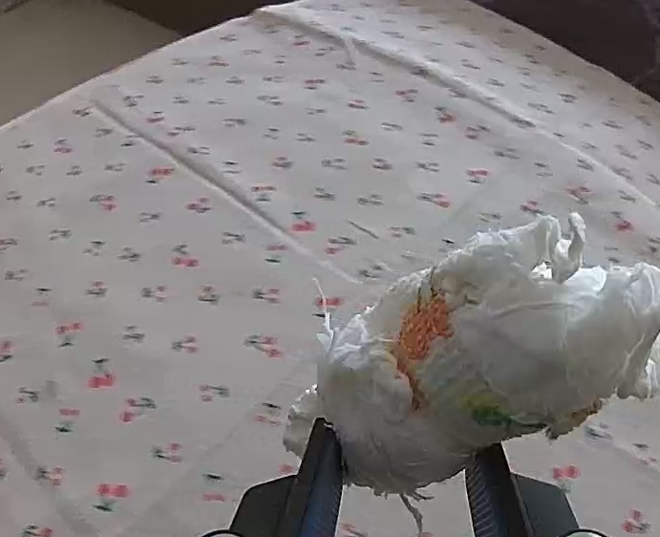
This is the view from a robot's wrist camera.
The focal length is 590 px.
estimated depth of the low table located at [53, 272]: 0.330 meters.
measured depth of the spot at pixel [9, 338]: 0.299 meters.
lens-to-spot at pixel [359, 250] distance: 0.352 meters.
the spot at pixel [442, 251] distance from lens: 0.353 meters.
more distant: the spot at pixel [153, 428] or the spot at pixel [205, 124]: The spot at pixel [205, 124].
